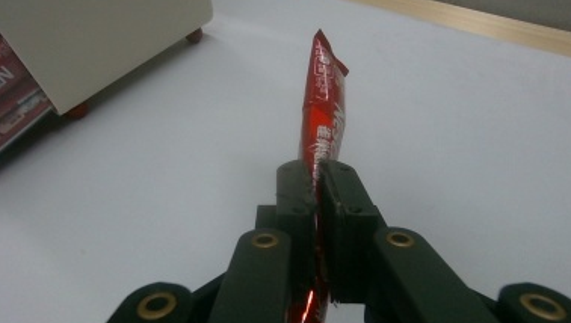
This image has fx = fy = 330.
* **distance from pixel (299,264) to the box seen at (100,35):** 217 millimetres
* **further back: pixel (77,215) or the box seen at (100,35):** the box seen at (100,35)
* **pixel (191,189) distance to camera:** 199 millimetres
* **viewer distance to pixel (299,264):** 81 millimetres
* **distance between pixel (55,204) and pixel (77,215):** 18 millimetres
